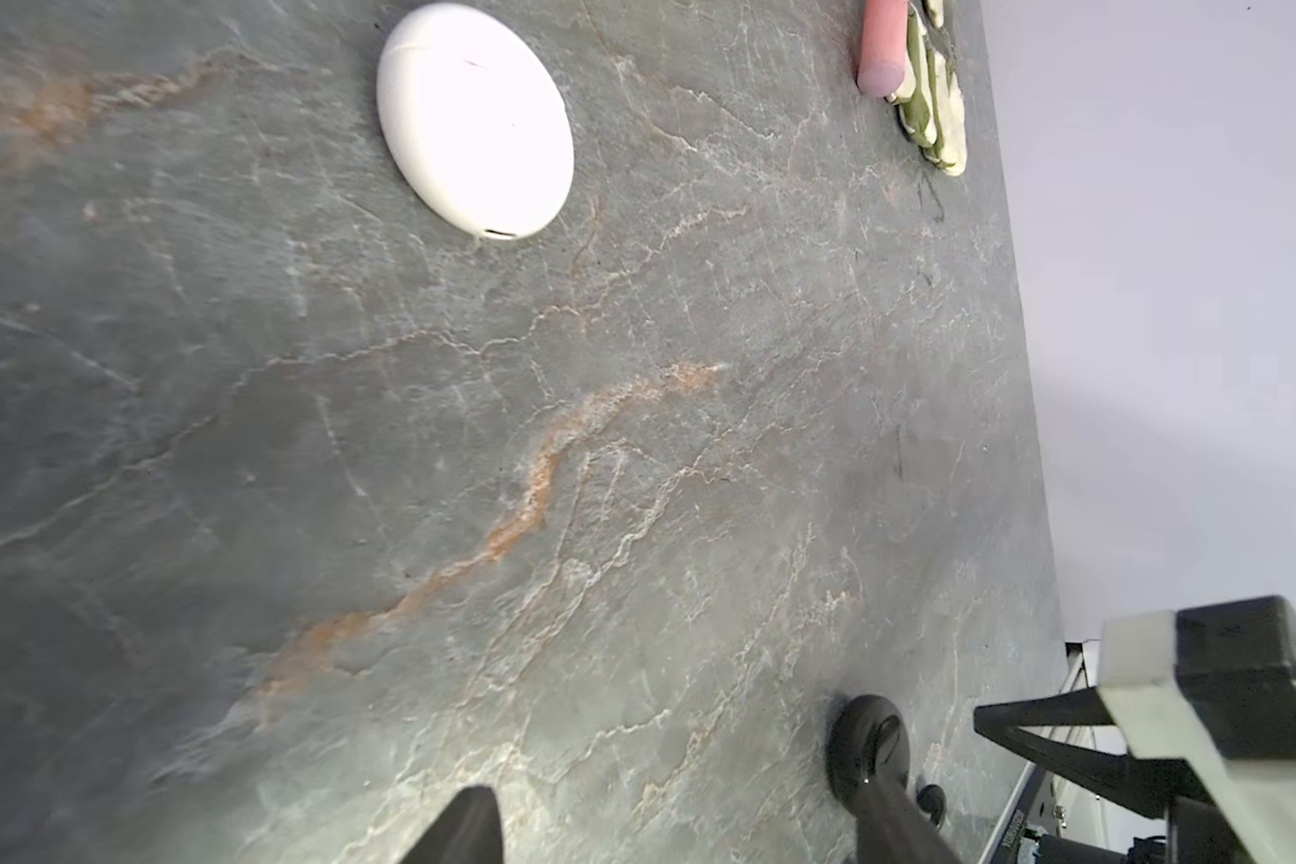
Which horizontal direction in the frame leads the pink handle to the white charging case at (465, 89)? Format: JSON

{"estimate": "left"}

Would the white charging case at (465, 89) turn out narrow enough for fingers spreading to 4 in? Format: JSON

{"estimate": true}

Toward the pink handle: does the white charging case at (465, 89) go closer to the camera or farther from the camera? Format: JSON

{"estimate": "farther"}

